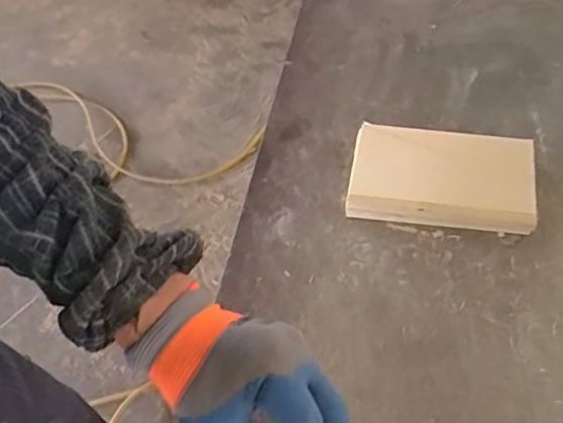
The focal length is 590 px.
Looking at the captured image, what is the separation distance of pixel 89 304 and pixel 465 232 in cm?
39.5

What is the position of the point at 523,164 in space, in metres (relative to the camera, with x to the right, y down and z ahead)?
(0.255, -0.050, 0.621)

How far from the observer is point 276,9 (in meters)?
2.36

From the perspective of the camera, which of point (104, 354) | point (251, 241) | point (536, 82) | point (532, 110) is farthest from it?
point (104, 354)

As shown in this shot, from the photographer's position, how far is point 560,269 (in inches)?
22.85

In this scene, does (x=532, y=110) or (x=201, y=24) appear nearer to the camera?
(x=532, y=110)

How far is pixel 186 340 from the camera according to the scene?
1.223ft

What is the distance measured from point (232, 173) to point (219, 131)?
0.14m

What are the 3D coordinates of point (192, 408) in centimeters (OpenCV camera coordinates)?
(-5.5, 12.0, 36.1)

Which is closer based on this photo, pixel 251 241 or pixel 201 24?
pixel 251 241

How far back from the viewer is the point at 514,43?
0.78m

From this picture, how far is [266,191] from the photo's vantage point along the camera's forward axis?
2.192 feet

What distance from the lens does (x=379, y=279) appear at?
58.1 cm

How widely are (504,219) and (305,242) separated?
0.658ft

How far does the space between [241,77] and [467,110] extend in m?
1.40

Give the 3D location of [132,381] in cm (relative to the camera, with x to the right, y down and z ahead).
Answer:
(-35.2, 40.1, 139.5)

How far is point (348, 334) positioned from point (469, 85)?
37.0cm

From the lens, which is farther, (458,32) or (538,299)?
(458,32)

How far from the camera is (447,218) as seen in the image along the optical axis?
0.60m

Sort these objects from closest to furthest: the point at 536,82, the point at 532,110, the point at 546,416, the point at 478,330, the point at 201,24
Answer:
the point at 546,416
the point at 478,330
the point at 532,110
the point at 536,82
the point at 201,24

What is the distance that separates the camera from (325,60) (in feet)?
2.62

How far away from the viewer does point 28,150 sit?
37.2 centimetres

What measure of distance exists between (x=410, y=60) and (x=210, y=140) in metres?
1.09
